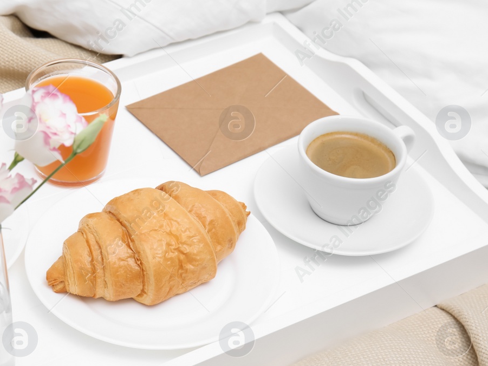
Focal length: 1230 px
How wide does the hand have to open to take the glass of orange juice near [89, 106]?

7 cm

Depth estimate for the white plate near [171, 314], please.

88 cm

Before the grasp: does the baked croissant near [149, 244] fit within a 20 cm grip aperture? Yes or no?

yes

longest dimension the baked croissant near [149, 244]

15 cm

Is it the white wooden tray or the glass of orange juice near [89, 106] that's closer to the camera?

the white wooden tray

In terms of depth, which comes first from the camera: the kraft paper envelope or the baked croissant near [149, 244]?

the baked croissant

